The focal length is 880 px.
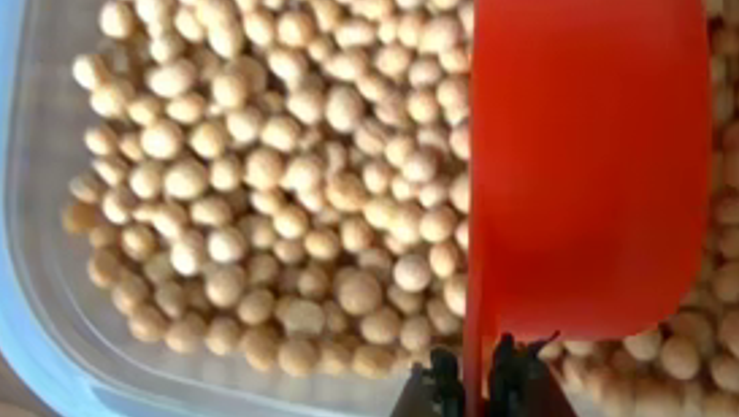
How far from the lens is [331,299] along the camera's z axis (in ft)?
0.508

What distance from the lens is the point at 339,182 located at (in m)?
0.154

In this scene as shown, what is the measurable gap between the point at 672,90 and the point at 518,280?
29 millimetres

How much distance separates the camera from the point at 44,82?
15.0 cm

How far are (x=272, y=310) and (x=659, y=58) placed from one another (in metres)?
0.081

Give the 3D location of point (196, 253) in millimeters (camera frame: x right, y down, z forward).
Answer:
(-29, 7, 153)

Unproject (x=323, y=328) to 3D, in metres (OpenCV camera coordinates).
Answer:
(-0.007, 0.020, 0.153)

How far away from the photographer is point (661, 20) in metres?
0.102

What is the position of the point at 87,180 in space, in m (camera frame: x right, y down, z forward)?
(-0.047, -0.005, 0.154)

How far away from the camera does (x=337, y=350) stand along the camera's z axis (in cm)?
15.0

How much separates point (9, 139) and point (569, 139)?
0.094 m

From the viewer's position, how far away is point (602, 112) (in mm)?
100

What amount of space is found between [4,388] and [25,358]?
99 mm

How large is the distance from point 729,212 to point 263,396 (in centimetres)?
7.8

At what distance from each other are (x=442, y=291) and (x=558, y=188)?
5.4 cm

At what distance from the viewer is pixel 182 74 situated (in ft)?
0.499

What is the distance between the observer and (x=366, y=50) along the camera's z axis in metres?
0.154

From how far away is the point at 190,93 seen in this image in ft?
0.505
